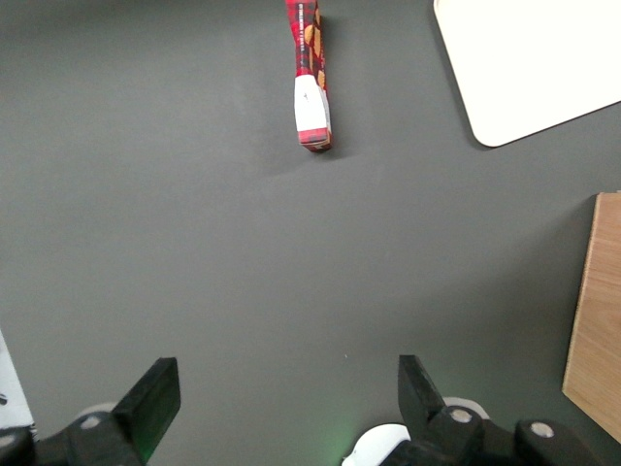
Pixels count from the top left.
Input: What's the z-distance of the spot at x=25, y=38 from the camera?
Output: Around 0.637 meters.
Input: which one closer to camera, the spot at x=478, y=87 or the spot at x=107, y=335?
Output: The spot at x=478, y=87.
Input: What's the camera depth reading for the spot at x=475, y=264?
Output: Around 0.639 meters.
